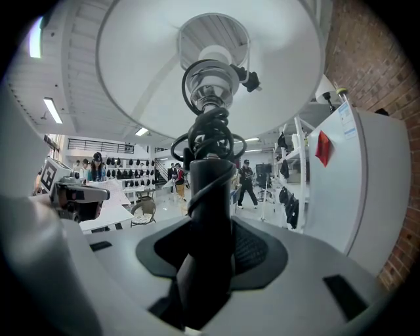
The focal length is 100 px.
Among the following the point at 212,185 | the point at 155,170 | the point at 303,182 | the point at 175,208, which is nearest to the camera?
the point at 212,185

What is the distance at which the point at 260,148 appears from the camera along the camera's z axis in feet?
14.447

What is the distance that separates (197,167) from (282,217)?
79.26 inches

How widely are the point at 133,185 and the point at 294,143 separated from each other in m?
4.787

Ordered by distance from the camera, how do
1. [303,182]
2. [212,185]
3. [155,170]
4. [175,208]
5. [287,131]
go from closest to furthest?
[212,185] → [303,182] → [287,131] → [175,208] → [155,170]

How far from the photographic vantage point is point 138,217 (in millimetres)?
1525

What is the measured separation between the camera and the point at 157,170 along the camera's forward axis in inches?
183.83

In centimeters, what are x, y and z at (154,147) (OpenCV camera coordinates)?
(-283.5, -106.5, 439.0)

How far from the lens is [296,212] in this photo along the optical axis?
0.660 meters

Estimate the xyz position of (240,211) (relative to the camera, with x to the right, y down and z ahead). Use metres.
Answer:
(0.834, 1.279, 2.804)

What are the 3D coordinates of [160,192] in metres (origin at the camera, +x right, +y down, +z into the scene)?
(-2.680, 1.204, 4.691)

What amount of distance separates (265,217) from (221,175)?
2.871 metres

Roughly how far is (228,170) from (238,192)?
2.633 m

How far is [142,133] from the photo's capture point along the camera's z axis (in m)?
2.739

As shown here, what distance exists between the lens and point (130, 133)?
2.915 metres

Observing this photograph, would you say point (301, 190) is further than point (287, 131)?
No

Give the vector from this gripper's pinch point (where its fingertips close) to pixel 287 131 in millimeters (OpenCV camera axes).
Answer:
(1133, -619, 1130)

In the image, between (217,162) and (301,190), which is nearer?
(217,162)

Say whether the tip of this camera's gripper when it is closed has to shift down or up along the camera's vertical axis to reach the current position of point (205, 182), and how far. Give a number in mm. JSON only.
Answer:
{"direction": "up", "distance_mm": 42}

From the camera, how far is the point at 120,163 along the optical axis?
297.6cm

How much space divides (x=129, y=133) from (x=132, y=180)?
1.808 metres

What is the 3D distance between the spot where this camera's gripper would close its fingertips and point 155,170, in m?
5.314

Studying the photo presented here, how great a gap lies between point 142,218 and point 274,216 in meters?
3.056

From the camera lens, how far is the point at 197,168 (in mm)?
84

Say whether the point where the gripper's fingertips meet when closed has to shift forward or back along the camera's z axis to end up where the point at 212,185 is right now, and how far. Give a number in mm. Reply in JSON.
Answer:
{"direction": "back", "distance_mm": 26}

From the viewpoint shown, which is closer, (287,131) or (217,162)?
(217,162)

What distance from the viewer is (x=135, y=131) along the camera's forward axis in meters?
2.826
